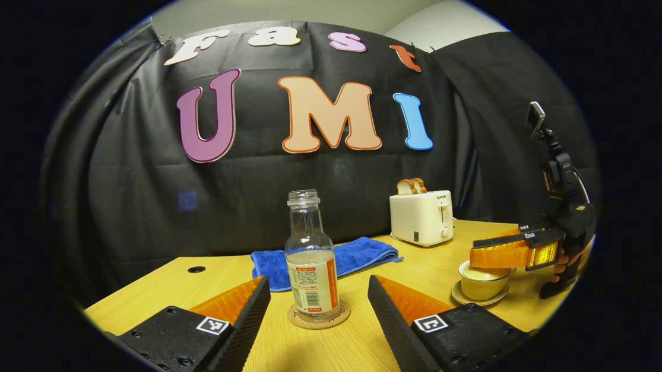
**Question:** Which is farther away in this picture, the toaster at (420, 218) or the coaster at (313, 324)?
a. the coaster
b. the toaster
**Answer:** b.

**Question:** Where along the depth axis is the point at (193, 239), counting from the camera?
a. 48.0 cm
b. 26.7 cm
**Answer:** a.

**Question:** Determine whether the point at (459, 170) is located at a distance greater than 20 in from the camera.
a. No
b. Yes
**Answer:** b.

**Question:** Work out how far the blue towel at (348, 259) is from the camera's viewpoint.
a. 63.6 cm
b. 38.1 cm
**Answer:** b.

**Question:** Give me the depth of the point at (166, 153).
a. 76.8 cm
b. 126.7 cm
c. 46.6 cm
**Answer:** c.

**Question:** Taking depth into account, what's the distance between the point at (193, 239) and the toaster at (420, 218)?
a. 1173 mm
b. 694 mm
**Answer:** b.

